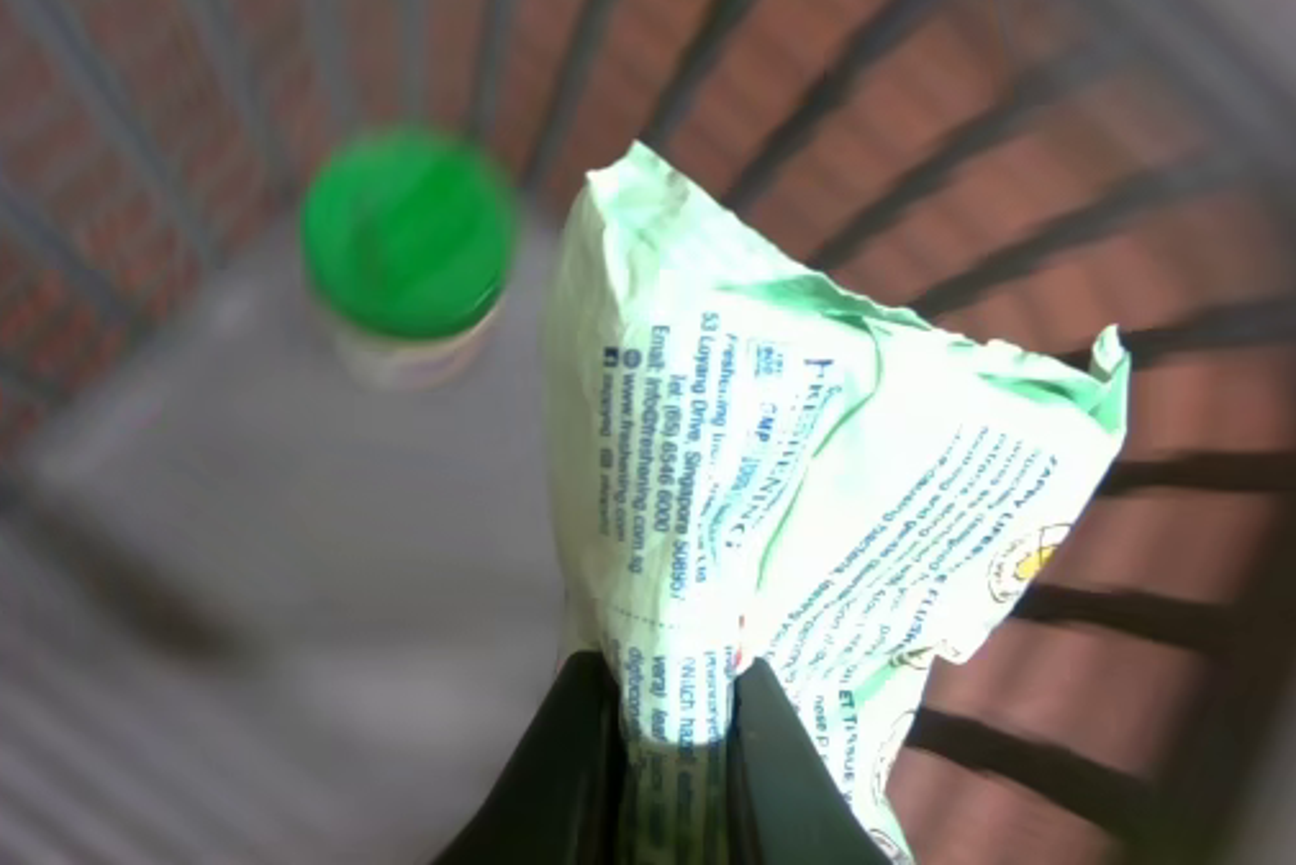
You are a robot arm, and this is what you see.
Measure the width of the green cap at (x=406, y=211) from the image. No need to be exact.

0.06 m

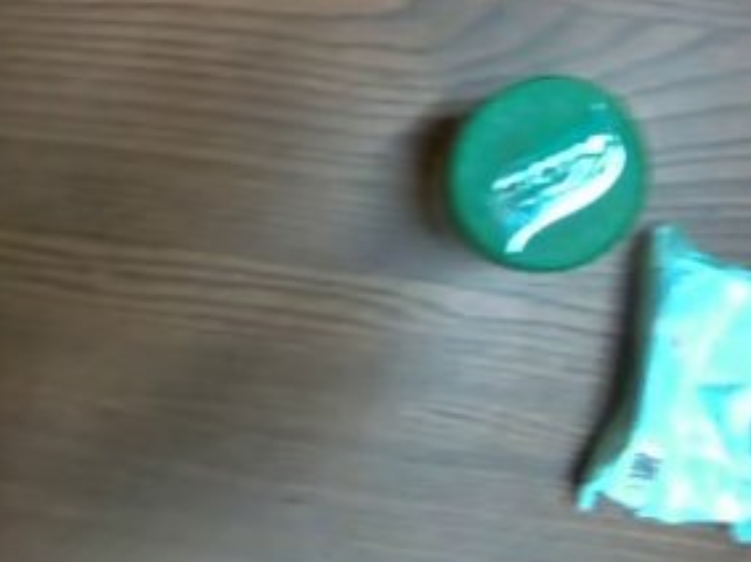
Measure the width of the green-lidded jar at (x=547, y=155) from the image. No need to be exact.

0.07 m

